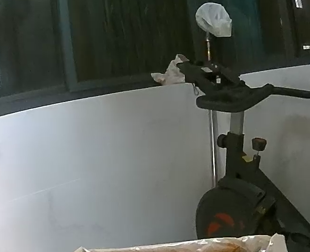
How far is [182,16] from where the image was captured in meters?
1.85

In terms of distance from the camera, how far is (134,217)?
1.44m

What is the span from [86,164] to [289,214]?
779 millimetres

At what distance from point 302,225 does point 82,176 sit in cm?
83.3

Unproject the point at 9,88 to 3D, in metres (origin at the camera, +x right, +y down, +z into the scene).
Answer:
(-0.603, -0.175, 1.366)

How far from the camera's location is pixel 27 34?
1432mm

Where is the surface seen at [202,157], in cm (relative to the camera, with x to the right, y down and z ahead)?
(22.5, 15.1, 167.1)

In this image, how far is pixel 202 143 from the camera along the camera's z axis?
1688 millimetres

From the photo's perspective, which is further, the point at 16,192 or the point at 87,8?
the point at 87,8

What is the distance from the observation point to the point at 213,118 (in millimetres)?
1739

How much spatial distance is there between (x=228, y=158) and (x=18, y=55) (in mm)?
969

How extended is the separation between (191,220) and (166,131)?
0.43 m

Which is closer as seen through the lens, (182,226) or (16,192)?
(16,192)

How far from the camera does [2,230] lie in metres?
1.14

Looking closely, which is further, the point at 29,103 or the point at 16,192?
the point at 29,103

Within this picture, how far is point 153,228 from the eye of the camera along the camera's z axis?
1485 millimetres

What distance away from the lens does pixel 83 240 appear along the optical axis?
1.30 m
